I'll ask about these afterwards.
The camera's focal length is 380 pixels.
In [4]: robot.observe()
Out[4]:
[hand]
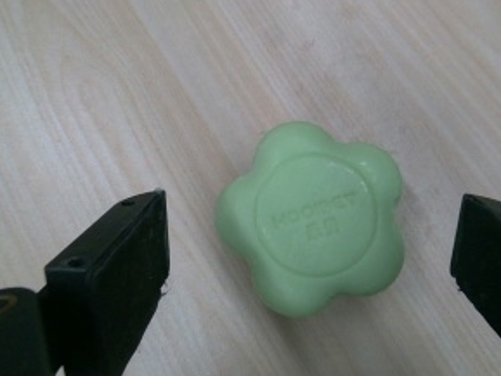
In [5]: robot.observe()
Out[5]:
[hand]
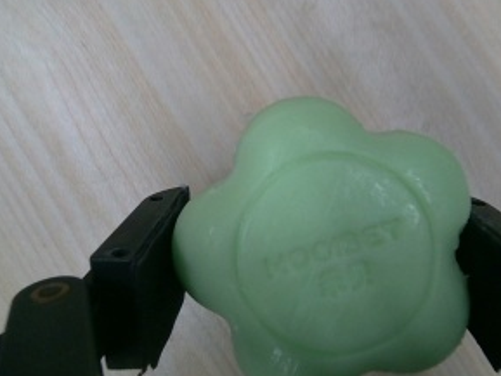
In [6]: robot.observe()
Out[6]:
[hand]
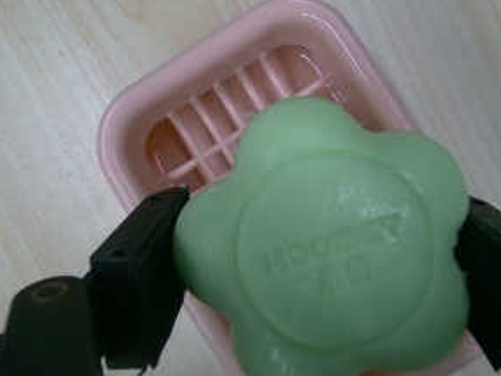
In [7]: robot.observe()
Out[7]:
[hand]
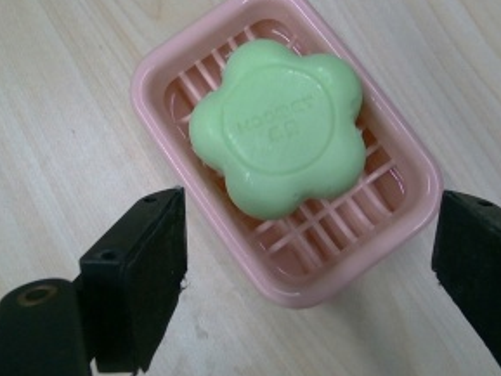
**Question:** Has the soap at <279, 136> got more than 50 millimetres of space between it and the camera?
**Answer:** yes

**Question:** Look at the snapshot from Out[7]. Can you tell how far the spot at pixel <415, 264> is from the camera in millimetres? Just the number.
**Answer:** 168

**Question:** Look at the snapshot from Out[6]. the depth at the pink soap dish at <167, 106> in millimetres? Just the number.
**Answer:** 116

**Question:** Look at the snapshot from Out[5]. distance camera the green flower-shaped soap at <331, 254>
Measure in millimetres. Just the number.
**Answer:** 59

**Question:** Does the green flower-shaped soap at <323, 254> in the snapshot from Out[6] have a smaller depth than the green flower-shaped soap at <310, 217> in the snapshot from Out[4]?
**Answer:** yes

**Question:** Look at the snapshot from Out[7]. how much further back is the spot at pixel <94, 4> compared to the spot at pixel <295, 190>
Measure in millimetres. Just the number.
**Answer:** 73

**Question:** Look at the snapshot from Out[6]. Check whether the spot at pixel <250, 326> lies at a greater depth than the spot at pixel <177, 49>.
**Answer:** no

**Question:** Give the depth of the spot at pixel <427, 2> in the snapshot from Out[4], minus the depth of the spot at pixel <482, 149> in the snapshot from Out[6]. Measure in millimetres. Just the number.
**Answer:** 27

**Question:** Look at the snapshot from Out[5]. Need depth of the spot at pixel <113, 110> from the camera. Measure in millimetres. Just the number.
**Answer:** 124

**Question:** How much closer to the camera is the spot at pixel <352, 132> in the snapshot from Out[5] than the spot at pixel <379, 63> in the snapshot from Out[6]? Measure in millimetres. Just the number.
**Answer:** 75

